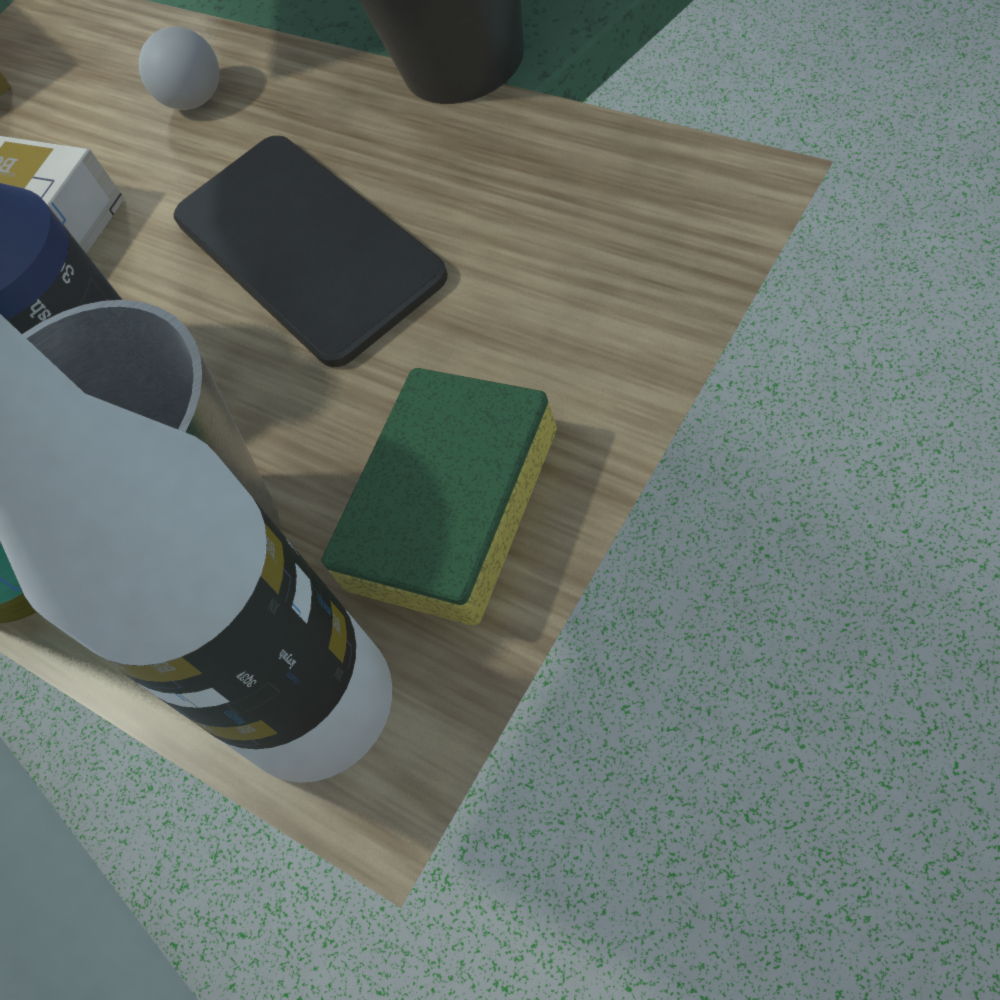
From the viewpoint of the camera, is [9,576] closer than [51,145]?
Yes

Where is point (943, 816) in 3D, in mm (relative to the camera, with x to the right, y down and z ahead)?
(437, 312, 1079)

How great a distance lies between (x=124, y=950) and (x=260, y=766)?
0.851 meters

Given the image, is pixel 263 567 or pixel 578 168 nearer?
pixel 263 567

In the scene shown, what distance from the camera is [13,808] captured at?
1.175 metres

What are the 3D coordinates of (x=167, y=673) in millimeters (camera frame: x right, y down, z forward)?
(-89, 47, 295)

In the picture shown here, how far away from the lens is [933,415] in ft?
4.254

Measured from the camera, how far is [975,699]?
112.7 centimetres

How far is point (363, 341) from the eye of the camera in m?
0.473

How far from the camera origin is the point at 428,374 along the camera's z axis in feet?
1.416

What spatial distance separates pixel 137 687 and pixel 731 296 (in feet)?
0.928

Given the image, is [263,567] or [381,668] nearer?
[263,567]

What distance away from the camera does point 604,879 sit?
3.673ft

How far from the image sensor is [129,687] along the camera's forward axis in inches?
16.59

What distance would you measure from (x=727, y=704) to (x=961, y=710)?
0.772 feet

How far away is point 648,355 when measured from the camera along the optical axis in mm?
445

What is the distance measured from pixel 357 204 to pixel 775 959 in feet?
2.806
